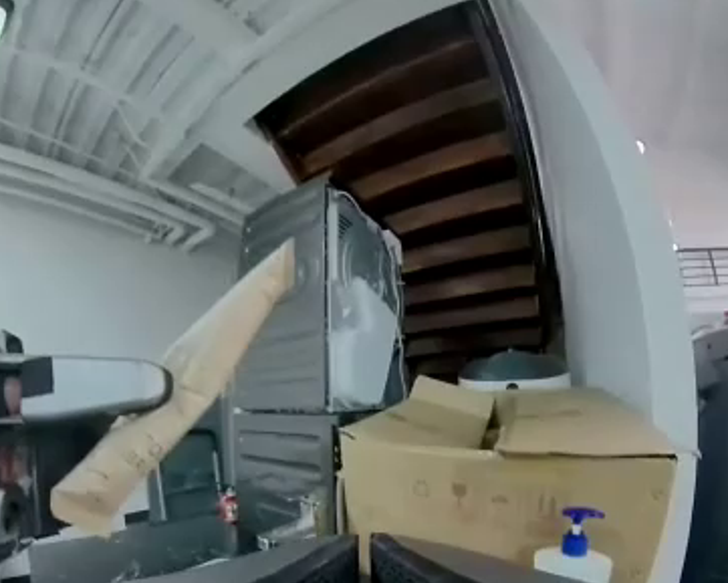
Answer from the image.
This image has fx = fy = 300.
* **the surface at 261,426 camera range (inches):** 37
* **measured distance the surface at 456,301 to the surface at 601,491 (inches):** 77
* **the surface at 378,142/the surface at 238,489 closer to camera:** surface at 238,489
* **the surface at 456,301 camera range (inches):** 85
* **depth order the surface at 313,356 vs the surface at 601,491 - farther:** surface at 313,356
